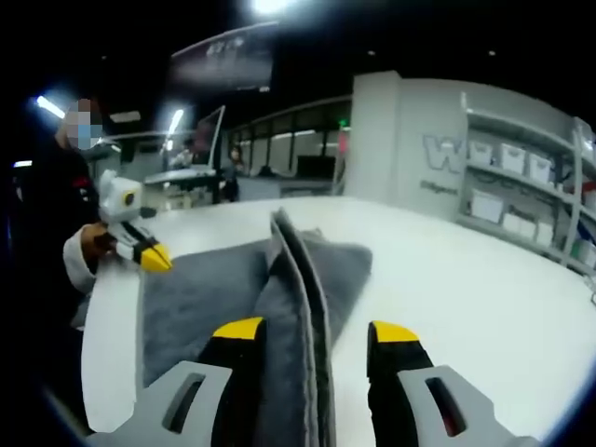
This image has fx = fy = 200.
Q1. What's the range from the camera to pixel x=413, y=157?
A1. 216.4 centimeters

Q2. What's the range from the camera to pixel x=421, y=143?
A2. 204.4 centimeters

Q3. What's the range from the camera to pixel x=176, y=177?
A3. 55.2 centimeters

